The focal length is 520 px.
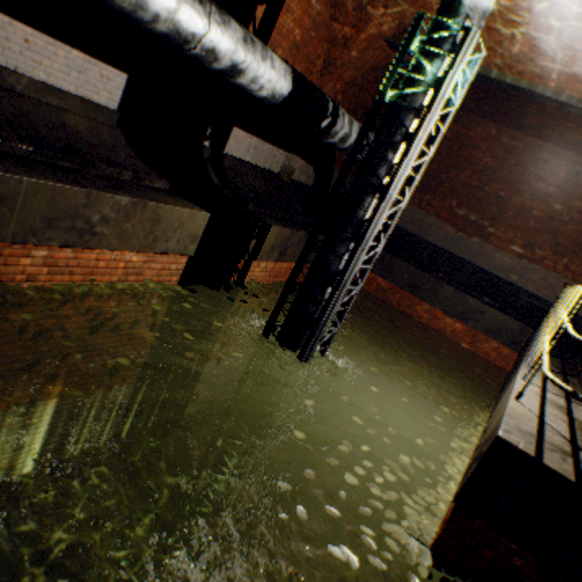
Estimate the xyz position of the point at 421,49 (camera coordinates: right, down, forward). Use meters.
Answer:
(1.58, -2.92, 6.63)

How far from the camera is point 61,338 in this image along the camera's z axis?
6425 millimetres

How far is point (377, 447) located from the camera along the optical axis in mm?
14242

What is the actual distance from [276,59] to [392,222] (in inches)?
102

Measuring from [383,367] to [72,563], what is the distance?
9.90m

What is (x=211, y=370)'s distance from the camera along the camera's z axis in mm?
10463

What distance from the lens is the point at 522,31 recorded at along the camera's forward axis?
951 cm

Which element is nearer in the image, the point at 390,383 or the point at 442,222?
the point at 390,383

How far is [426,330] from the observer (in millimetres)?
14354

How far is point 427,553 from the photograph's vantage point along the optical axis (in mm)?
4378

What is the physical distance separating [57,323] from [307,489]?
7.36 m

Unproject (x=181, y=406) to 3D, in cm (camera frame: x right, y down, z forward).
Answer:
(-218, 233, 1017)

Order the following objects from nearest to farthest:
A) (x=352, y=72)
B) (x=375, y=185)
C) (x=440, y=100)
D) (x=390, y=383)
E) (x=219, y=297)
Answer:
(x=440, y=100) → (x=375, y=185) → (x=219, y=297) → (x=352, y=72) → (x=390, y=383)

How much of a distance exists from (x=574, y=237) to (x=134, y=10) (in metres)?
13.7

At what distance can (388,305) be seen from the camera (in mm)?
14786

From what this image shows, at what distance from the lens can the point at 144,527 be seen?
8111mm

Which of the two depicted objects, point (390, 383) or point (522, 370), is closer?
point (522, 370)

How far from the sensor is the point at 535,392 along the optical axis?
6.33m

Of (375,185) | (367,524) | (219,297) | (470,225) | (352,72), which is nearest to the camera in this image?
(375,185)

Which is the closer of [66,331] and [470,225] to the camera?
[66,331]

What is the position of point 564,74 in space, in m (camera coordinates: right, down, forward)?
(4.96, -3.91, 10.01)

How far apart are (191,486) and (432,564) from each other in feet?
15.7

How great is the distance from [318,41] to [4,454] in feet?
34.0
